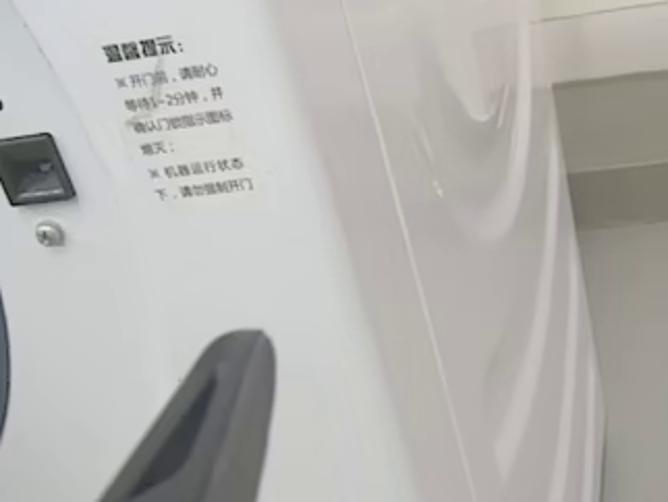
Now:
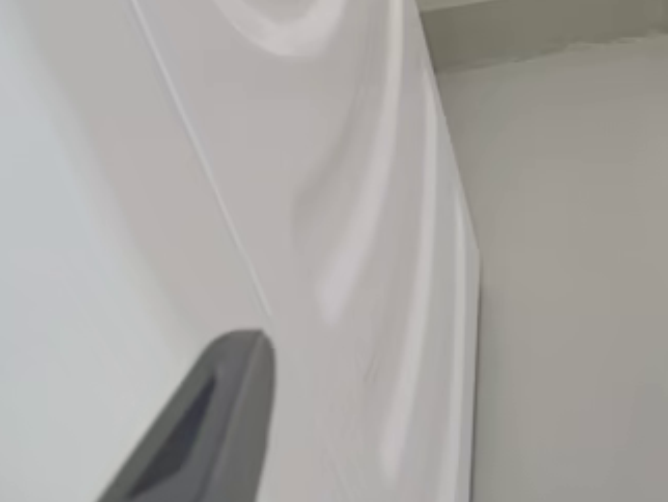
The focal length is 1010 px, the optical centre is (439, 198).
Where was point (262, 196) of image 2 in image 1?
[466, 372]
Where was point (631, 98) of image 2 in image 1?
out of view
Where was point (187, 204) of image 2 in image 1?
[423, 383]
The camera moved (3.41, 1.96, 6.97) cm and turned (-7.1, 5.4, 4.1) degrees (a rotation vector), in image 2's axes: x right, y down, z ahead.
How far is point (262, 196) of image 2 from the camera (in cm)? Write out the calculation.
Match in image 1: (466, 372)
Lens distortion: small
With the camera's turn undone = (466, 372) rotated by (7.1, -5.4, -4.1) degrees = (379, 246)
Parallax in x = 379 - 262 = 117 px
Pixels from centre = 379 - 439 = -60 px
Depth = (focal length * move right - pixels from centre * move ahead) / parallax = (1010 * 3.41 - (-60) * 6.97) / 117 = (3444.1 - (-418.2)) / 117 = 3862.3 / 117 = 33.0 cm
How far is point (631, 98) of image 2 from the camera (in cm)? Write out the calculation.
Match in image 1: out of view, so can't triangulate
Estimated depth ≈ 92.4 cm
